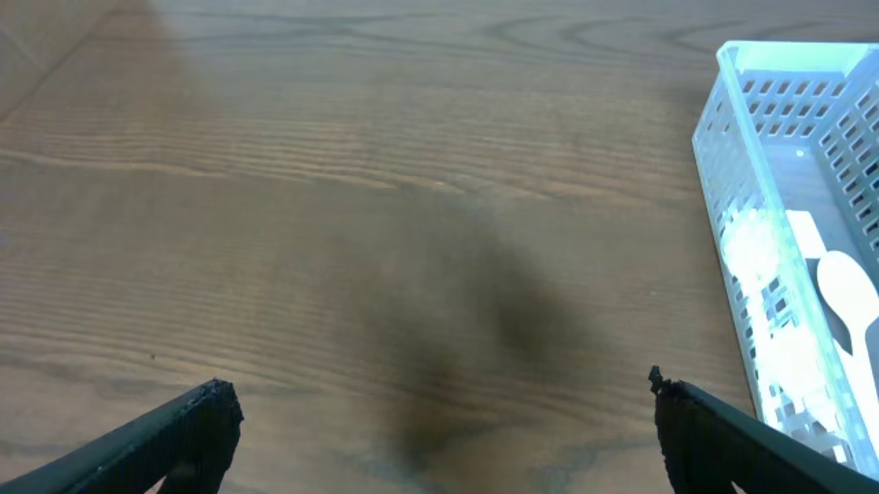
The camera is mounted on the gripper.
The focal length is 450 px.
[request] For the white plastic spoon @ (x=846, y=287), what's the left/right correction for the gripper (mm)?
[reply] right: 291 millimetres
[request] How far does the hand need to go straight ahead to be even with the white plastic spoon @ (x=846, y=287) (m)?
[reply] 0.204 metres
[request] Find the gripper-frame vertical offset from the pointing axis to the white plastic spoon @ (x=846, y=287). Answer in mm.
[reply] down: 93 millimetres
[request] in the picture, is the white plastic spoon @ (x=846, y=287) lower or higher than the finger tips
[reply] higher
